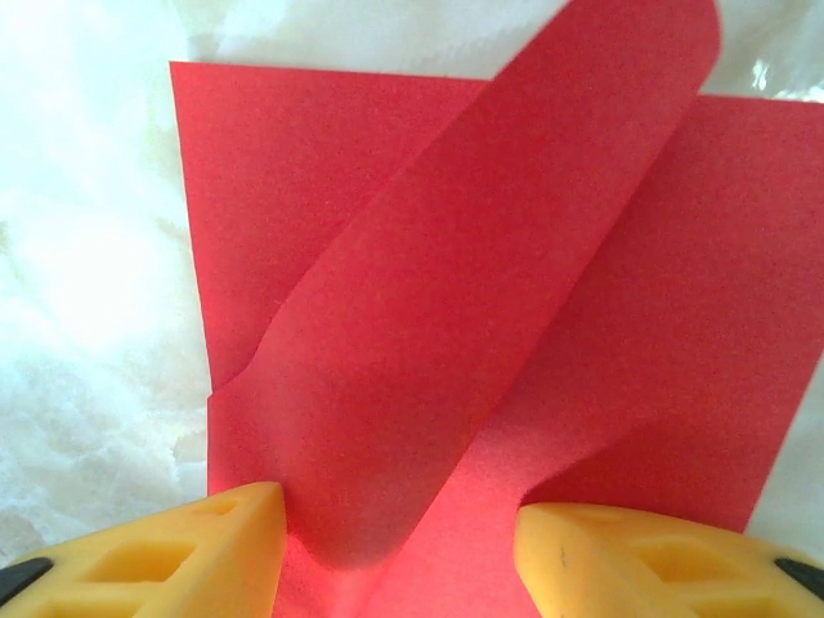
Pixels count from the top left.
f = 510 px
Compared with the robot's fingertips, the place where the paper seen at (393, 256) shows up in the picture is higher.
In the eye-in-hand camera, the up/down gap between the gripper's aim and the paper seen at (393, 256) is 4.9 centimeters up.
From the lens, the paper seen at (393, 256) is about 7.0 centimeters away.
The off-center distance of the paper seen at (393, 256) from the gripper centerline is 0.3 centimeters to the left.
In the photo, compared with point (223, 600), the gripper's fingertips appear higher.
